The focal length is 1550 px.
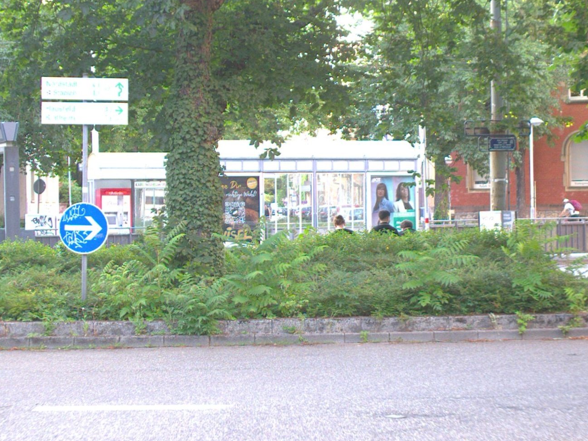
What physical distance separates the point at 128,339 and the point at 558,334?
192 inches

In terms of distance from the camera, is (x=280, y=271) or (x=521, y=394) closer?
(x=521, y=394)

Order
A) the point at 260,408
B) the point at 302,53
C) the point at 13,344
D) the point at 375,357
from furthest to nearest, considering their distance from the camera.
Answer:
the point at 302,53
the point at 13,344
the point at 375,357
the point at 260,408

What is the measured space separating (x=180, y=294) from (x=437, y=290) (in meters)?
2.97

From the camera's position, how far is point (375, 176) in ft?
117

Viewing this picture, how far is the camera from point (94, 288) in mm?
19383

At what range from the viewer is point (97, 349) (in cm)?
1751

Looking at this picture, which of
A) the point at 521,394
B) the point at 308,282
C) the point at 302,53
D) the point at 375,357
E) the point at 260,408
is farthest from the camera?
the point at 302,53

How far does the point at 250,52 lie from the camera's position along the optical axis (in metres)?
20.7

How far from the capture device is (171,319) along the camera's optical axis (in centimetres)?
1777

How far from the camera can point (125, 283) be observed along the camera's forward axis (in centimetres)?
1969

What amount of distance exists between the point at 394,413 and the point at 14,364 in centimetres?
541

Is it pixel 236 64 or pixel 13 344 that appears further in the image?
pixel 236 64

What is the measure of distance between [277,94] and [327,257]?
93.8 inches

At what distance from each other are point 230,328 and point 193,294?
4.74ft

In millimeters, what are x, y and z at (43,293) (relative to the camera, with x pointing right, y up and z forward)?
(-2957, -856, 18307)

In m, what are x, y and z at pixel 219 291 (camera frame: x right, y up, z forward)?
(-0.84, -0.80, 17.55)

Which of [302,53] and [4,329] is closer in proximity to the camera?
[4,329]

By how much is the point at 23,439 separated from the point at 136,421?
1028 millimetres

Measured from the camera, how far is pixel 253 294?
18.0 metres

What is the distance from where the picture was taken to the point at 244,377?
13.6 meters

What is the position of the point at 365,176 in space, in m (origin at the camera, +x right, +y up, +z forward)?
(1.64, 1.00, 35.54)

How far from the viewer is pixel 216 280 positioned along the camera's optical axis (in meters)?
19.4
